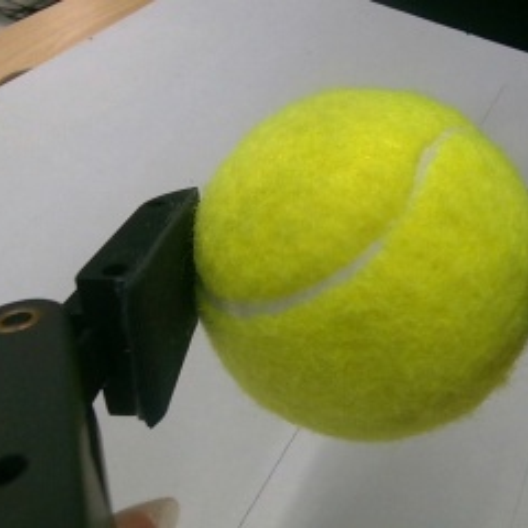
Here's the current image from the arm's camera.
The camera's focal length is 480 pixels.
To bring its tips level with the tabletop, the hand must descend 4.8 in.
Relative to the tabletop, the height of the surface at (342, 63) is 0.0 in.
